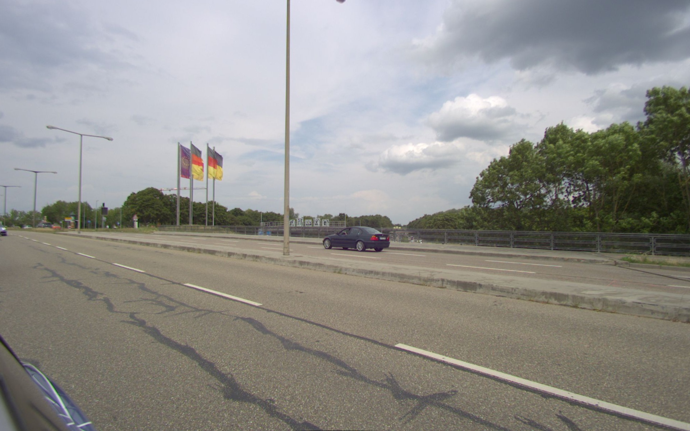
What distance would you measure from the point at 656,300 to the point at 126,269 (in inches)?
516

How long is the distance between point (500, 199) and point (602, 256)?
8.01m

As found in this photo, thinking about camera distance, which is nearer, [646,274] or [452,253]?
[646,274]

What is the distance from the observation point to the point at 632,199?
2133 centimetres

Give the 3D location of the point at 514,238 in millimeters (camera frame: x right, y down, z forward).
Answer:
(12949, 1733, 26612)

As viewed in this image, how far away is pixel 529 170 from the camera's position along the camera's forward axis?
69.4 feet

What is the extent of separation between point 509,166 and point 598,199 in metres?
6.02

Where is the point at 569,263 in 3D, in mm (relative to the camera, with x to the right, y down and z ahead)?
(10082, 2102, 15705)

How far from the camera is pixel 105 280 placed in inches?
365

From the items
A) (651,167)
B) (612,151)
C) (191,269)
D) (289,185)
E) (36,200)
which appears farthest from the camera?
(36,200)

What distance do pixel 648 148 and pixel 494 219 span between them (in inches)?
380

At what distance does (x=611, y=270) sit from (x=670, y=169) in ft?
39.5

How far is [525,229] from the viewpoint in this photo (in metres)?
26.4

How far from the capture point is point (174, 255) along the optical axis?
52.0 ft

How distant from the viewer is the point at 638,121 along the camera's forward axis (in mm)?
20893

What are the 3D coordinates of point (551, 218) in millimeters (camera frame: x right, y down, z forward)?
(15462, 323, 26138)

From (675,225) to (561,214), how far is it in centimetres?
510

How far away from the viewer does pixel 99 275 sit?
10.1 meters

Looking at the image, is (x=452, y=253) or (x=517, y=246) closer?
(x=452, y=253)

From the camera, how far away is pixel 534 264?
1480cm

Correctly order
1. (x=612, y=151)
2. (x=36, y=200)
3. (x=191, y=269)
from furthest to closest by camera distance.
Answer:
(x=36, y=200) → (x=612, y=151) → (x=191, y=269)

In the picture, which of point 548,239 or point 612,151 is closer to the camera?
point 612,151

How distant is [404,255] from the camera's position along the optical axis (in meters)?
18.5
